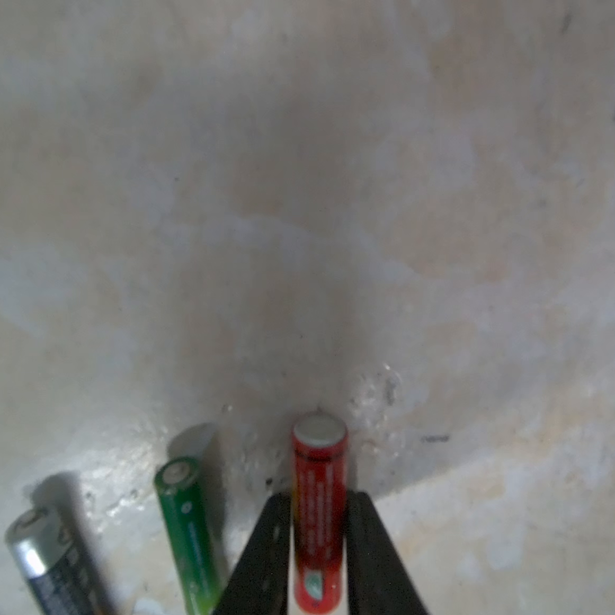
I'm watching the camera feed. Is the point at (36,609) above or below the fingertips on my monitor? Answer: below
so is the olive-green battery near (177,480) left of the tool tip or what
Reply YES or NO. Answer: YES
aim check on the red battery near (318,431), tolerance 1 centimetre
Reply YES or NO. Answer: NO
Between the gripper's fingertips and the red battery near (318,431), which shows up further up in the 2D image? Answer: the red battery near (318,431)
